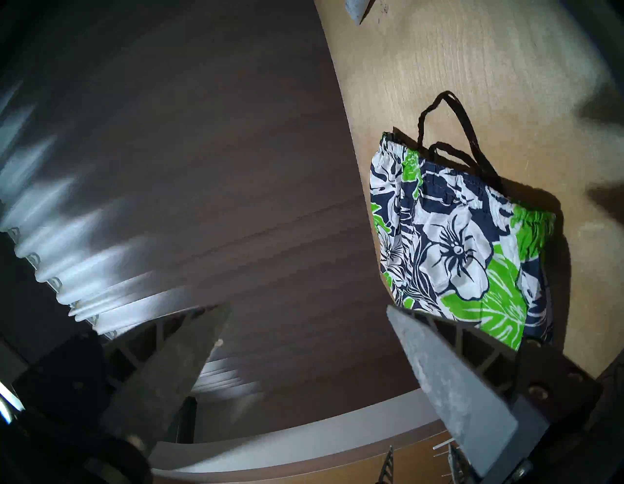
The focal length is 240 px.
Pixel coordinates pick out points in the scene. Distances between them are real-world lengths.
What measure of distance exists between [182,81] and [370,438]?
1943 mm

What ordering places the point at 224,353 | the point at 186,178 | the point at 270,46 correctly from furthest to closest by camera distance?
the point at 224,353 > the point at 186,178 > the point at 270,46

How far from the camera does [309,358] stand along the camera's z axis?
6.715 ft

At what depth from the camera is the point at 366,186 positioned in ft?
1.96

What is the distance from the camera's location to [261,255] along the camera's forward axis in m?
1.36

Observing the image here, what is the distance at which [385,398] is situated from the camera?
6.493ft

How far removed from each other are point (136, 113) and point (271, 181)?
0.65m

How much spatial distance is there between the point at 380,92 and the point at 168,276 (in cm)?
146.4

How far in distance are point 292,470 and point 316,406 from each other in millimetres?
848

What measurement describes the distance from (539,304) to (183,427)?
3246 millimetres

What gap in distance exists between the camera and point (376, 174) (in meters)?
0.38

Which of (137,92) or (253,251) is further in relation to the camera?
(253,251)

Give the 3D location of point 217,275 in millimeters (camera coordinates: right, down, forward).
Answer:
(-548, 208, 1397)

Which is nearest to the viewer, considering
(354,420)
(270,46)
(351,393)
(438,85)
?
(438,85)

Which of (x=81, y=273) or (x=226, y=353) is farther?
(x=226, y=353)

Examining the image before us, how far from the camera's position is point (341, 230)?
132.6cm

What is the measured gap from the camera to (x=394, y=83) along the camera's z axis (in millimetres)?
282

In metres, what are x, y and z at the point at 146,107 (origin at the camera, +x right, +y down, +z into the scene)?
(-0.662, -0.545, 0.855)

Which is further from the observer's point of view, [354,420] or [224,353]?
[224,353]

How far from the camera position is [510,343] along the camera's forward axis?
8.31 inches

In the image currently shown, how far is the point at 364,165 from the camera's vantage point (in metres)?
0.56

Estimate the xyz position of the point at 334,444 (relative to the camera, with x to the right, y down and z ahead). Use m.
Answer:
(0.147, 1.158, 1.198)

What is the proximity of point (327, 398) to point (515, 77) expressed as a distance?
101.85 inches
